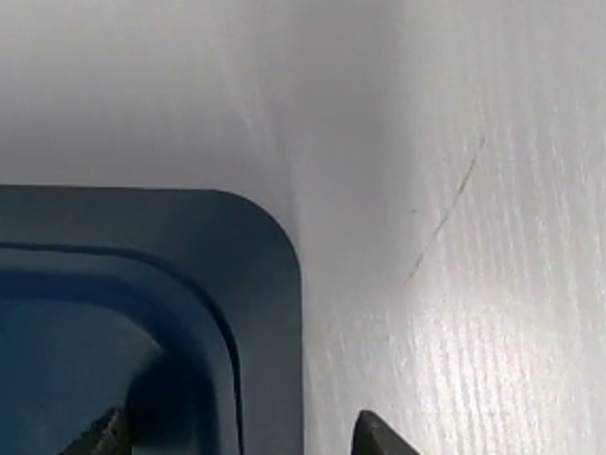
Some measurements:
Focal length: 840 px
In this image, the depth of the spot at column 32, row 107 is roughly twenty-one centimetres.
Relative to the camera, the spot at column 315, row 298 sits at a depth of twenty centimetres.
The distance from the spot at column 592, row 413 to the spot at column 315, row 298 is seven centimetres.
Relative to the camera, the spot at column 186, row 52 sits at a depth of nineteen centimetres.
Relative to the camera, the spot at column 203, row 35 sits at a depth of nineteen centimetres.
The camera is separated from the spot at column 320, row 13 by eighteen centimetres.
The distance from the camera to the spot at column 592, row 413 is nineteen centimetres.
